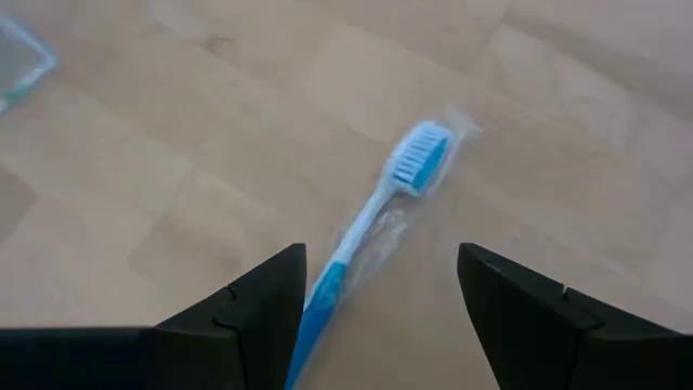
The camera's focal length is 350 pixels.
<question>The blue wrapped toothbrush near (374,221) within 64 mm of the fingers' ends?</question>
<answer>Yes</answer>
